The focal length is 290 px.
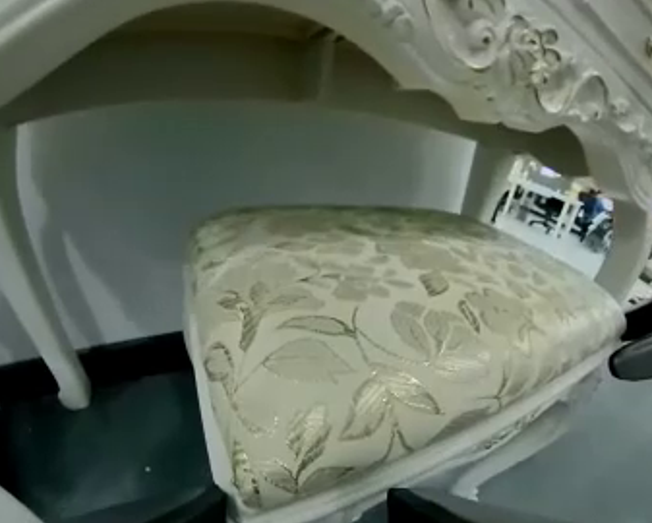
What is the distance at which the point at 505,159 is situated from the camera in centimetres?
60.0

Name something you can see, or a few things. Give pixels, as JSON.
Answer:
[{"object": "stool", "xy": [364, 341]}]

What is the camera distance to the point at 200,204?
0.506m

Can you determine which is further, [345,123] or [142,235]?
[345,123]

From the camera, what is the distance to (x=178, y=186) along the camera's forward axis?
47.9cm

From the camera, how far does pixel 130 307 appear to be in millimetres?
504

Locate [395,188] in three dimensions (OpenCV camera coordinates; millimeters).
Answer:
(153, -164, 665)

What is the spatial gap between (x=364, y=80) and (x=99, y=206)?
1.549 ft

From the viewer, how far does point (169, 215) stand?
48.8cm

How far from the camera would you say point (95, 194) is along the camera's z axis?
417 millimetres

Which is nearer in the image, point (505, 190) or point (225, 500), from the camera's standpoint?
point (225, 500)

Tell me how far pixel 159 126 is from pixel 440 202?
62.2cm

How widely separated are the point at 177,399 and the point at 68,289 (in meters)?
0.306

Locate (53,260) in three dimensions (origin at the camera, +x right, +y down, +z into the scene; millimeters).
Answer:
(-477, -34, 409)

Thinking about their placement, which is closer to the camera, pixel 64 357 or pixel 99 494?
pixel 99 494

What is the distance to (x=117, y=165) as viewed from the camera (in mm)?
419

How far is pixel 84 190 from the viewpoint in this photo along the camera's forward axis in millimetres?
406

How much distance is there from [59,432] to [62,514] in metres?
0.178
